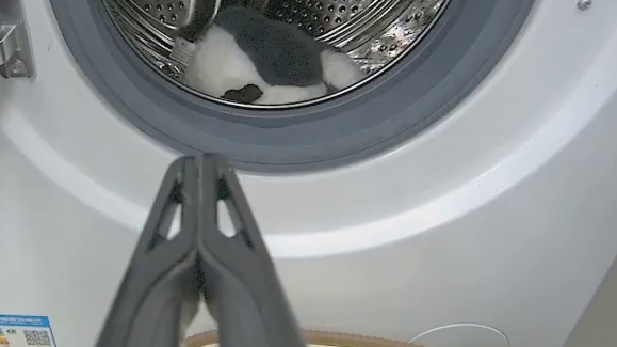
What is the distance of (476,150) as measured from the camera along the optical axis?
0.458 metres

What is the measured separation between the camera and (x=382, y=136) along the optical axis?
1.435 feet

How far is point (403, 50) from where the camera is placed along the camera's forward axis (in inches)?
18.71

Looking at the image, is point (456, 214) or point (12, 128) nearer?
point (12, 128)

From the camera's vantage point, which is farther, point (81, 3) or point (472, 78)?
point (472, 78)

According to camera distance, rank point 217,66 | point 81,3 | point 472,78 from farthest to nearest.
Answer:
point 217,66
point 472,78
point 81,3

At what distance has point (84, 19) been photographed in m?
0.347

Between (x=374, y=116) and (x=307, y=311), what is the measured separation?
20.6cm

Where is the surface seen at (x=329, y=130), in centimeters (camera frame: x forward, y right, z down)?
(45.3, 1.6, -3.6)

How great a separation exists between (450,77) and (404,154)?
73 mm

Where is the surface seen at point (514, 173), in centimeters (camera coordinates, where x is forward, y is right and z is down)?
(45.9, 16.1, -0.1)

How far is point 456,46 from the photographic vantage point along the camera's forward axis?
42.1cm

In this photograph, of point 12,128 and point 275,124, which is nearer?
point 12,128

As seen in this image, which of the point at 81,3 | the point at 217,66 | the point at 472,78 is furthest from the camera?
the point at 217,66

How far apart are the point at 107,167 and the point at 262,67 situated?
191 millimetres

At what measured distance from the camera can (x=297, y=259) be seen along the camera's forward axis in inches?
19.15

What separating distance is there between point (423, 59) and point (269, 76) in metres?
0.153

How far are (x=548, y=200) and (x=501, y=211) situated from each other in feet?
0.122

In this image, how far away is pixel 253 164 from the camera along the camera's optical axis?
444 mm

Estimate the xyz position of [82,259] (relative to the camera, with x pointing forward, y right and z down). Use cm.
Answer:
(46.2, -21.0, 8.3)

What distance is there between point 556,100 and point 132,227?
35.7cm

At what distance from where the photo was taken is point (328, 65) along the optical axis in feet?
1.739

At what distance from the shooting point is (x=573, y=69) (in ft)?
1.385
